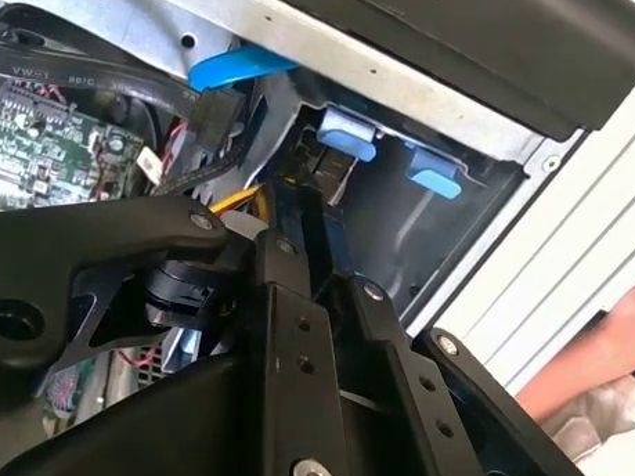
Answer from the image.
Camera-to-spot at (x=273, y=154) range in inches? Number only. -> 6.3
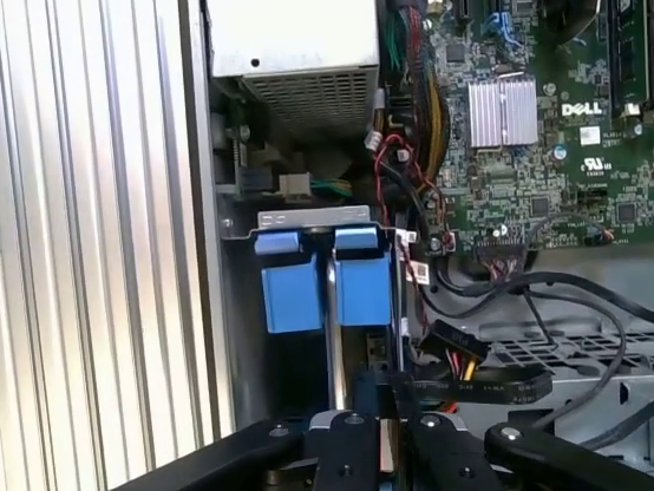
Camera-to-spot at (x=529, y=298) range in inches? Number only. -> 12.0
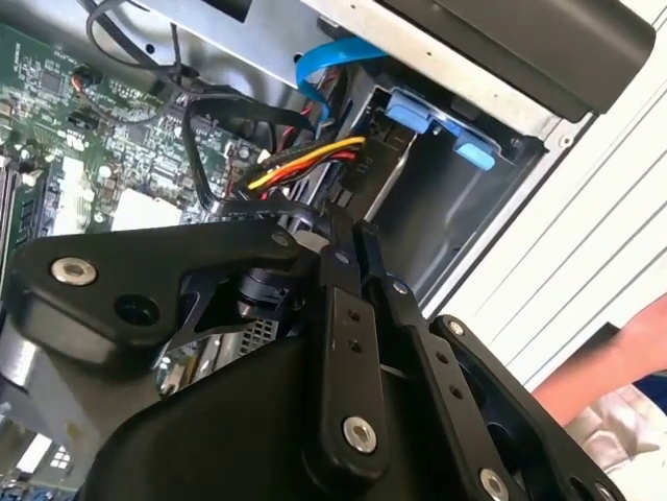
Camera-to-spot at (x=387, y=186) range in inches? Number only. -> 7.0
